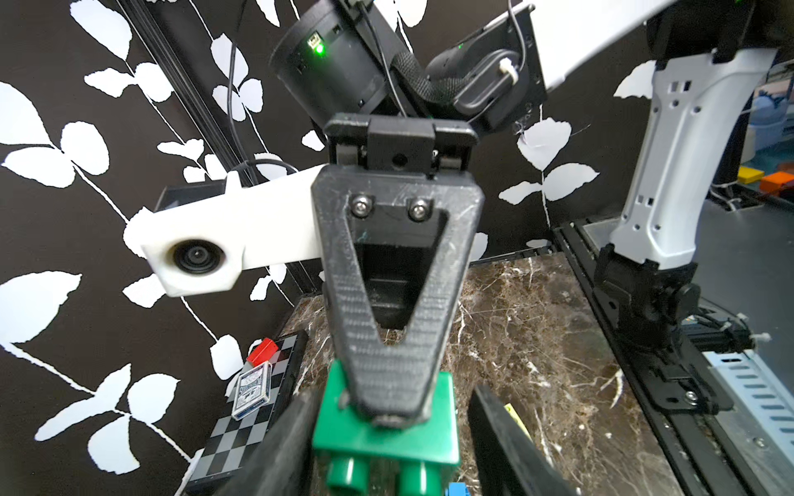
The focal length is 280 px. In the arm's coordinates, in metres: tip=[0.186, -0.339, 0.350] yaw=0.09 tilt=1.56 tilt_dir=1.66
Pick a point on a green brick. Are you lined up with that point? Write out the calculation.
Green brick: at (386, 444)
Where the gripper would land if lowered vertically: (390, 397)
Error right in the picture ≈ 0.008 m
Error up in the picture ≈ -0.027 m
Picture right, in the arm's axes = (cos(yaw), sin(yaw)) = (cos(0.09), sin(0.09)) = (0.996, 0.090)
Picture up, in the arm's axes = (-sin(yaw), cos(yaw)) = (-0.090, 0.996)
Move = error right × picture right + error up × picture up = 0.008 × (0.996, 0.090) + (-0.027) × (-0.090, 0.996) = (0.010, -0.026) m
Goal = tip + move = (0.186, -0.339) + (0.010, -0.026) = (0.196, -0.365) m
Length of the move = √(0.010² + (-0.026)²) = 0.028 m
Lined up (within 0.02 m)? 0.028 ≥ 0.02, so no
